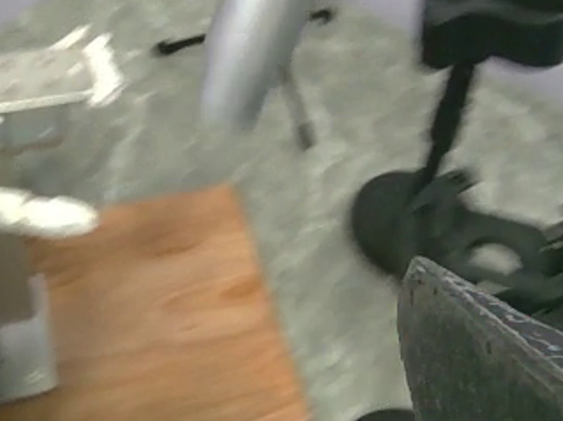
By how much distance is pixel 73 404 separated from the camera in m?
0.532

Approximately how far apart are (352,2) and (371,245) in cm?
36.3

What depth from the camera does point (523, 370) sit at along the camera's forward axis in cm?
9.5

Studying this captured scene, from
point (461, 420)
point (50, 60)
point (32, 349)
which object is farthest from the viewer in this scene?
point (32, 349)

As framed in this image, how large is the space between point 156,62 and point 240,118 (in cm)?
52.3

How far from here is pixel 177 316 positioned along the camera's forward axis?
0.581 m

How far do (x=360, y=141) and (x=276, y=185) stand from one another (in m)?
0.097

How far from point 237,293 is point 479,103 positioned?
32.7 cm

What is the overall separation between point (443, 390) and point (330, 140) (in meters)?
0.602

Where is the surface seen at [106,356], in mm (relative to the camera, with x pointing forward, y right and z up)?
(556, -130, -108)

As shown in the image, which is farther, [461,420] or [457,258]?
[457,258]

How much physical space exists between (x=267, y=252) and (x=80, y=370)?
180 millimetres

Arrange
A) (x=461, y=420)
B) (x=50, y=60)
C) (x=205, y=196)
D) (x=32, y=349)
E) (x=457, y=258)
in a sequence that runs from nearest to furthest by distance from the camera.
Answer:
(x=461, y=420) < (x=50, y=60) < (x=457, y=258) < (x=32, y=349) < (x=205, y=196)

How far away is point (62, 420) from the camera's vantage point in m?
0.525

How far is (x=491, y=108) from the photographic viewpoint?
758 millimetres

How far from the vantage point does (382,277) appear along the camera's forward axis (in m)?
0.624

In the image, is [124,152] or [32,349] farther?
[124,152]

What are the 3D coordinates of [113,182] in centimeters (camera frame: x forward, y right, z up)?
(67.1, -15.1, 2.5)

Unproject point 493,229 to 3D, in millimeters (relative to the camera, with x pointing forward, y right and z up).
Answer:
(447, 118, -10)

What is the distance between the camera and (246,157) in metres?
0.698

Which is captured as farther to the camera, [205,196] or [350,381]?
[205,196]

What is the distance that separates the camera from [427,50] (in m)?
0.489

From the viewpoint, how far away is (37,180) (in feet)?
2.192
